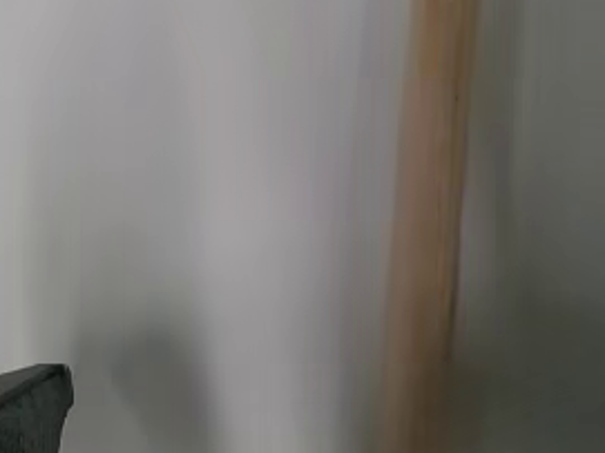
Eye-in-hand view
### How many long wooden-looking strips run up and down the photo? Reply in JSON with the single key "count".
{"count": 1}

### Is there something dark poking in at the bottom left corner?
Yes, a dark grey piece

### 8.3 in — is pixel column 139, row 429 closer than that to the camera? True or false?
True

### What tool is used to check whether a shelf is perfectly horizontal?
A spirit level

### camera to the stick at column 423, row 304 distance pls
Around 4.1 in

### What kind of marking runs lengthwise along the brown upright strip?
A thin dark line

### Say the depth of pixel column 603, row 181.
Around 4.2 in

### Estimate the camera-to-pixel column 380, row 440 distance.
Around 4.0 in

